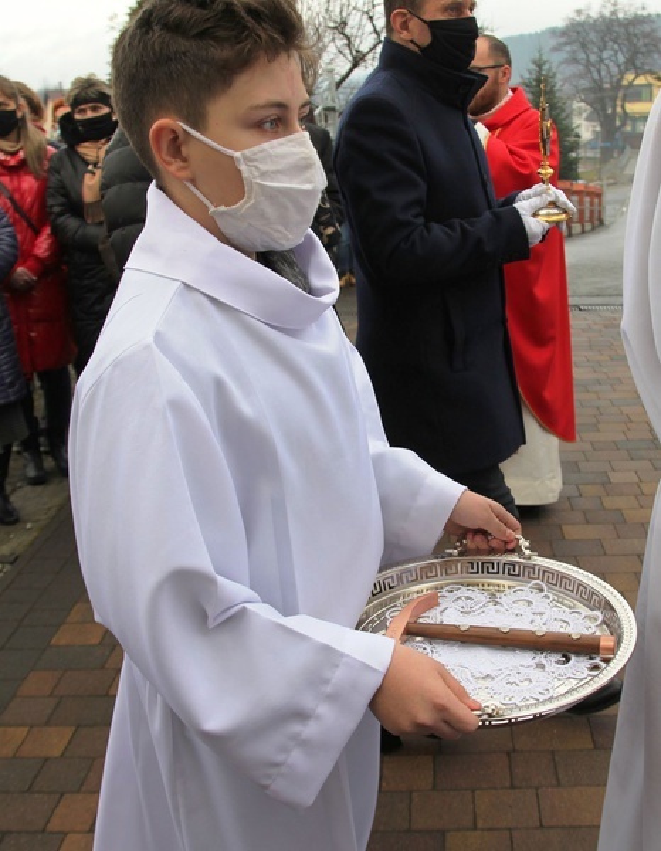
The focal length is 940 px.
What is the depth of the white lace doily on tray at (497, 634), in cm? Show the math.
Edges: (392, 619), (616, 640)
Actual span ≈ 34.9 cm
Span in the image = √((616 − 392)² + (640 − 619)²) = 225 px
Distance = focal length × actual span / span in the image = 940 × 34.9 / 225 = 145.8 cm
